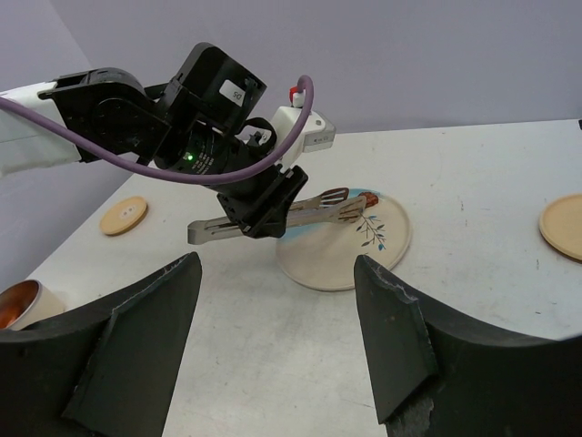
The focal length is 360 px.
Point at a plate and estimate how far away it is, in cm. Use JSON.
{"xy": [318, 254], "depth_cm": 53.4}
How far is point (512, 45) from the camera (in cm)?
56.2
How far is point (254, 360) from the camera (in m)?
0.446
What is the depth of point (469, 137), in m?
0.644
